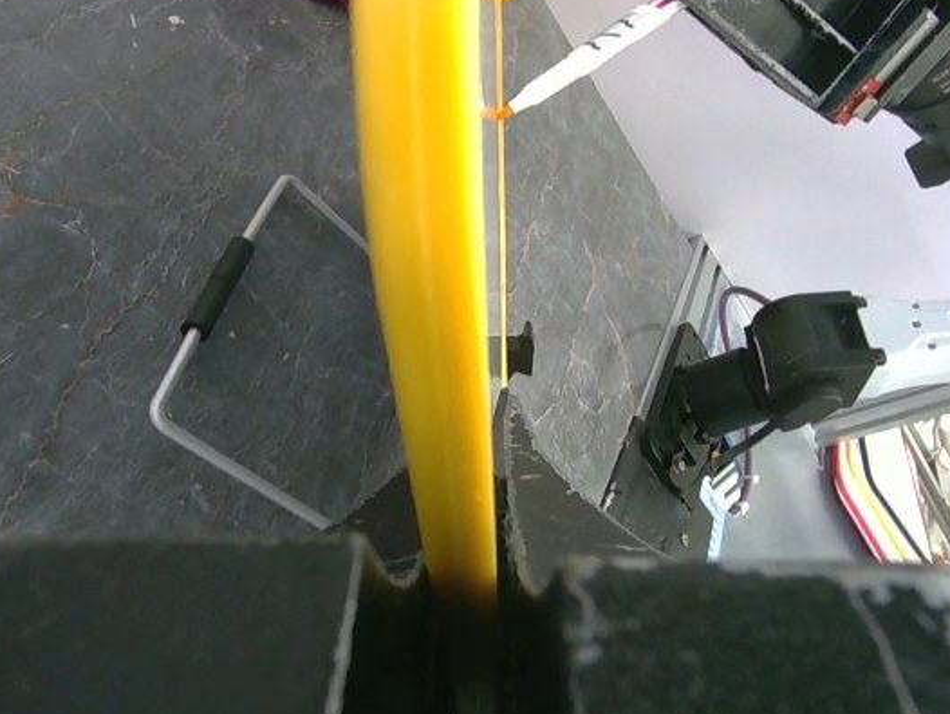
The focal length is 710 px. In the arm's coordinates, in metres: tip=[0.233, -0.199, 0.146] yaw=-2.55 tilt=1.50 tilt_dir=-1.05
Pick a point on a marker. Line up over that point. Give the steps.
Marker: at (629, 29)
Going straight down, the gripper lands at: (169, 555)
Error right in the picture ≈ 0.057 m
Error up in the picture ≈ 0.173 m
Picture right, in the arm's axes = (cos(yaw), sin(yaw)) = (cos(-2.55), sin(-2.55)) = (-0.830, -0.558)
Picture up, in the arm's axes = (-sin(yaw), cos(yaw)) = (0.558, -0.830)
Move = error right · picture right + error up · picture up = 0.057 · (-0.830, -0.558) + 0.173 · (0.558, -0.830) = (0.049, -0.175) m
New position = tip + move = (0.233, -0.199) + (0.049, -0.175) = (0.282, -0.374) m
Distance to move = √(0.049² + (-0.175)²) = 0.182 m
Lined up to begin with (within 0.02 m)? 0.182 ≥ 0.02, so no
